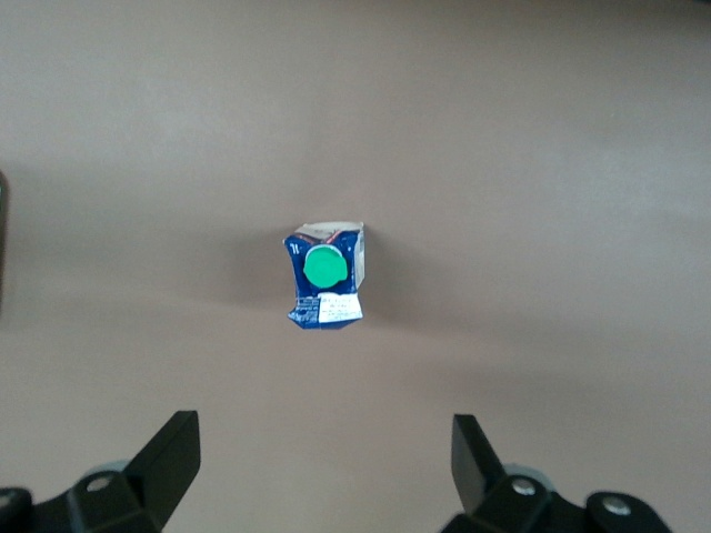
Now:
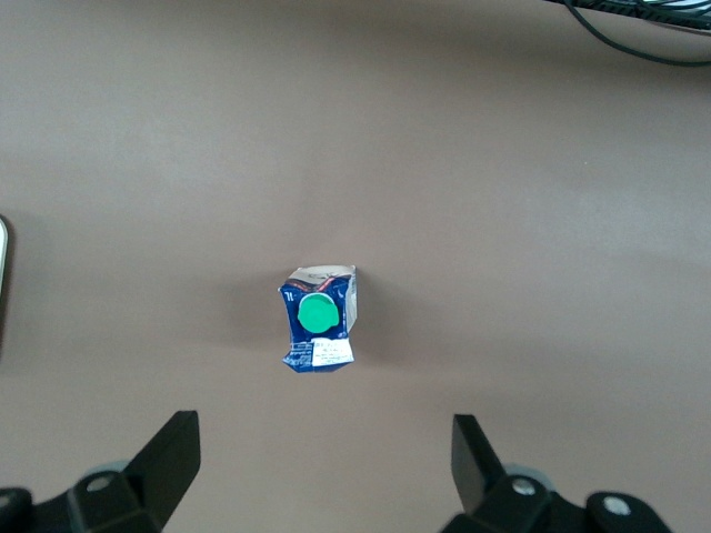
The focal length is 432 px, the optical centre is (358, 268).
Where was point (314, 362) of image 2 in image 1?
[321, 318]
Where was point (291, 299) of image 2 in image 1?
[297, 251]
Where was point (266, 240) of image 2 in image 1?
[270, 194]
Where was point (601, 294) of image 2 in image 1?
[621, 256]
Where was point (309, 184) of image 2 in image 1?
[316, 135]
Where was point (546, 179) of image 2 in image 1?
[568, 132]
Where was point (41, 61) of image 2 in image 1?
out of view
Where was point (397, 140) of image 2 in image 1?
[410, 88]
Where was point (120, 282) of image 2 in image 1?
[119, 237]
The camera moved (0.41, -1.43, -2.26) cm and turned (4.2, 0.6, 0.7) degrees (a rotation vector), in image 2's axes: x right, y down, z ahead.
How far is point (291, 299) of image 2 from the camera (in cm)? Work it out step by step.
In image 1: (297, 251)
Lens distortion: small
Without the rotation = (297, 251) rotated by (-4.2, -0.6, -0.7) degrees = (292, 283)
Parallax in y = 283 − 299 = -16 px
Pixels from centre = 283 − 268 = 15 px
Depth = (focal length × move down − pixels from centre × move ahead) / parallax = (432 × (-1.43) − 15 × (-2.26)) / (-16) = (-617.76 − (-33.9)) / (-16) = -583.86 / (-16) = 36.5 cm
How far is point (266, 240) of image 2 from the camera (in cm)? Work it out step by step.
In image 1: (270, 194)
Lens distortion: small
Without the rotation = (270, 194) rotated by (-4.2, -0.6, -0.7) degrees = (265, 227)
Parallax in y = 227 − 240 = -13 px
Pixels from centre = 227 − 268 = -41 px
Depth = (focal length × move down − pixels from centre × move ahead) / parallax = (432 × (-1.43) − (-41) × (-2.26)) / (-13) = (-617.76 − 92.66) / (-13) = -710.42 / (-13) = 54.6 cm
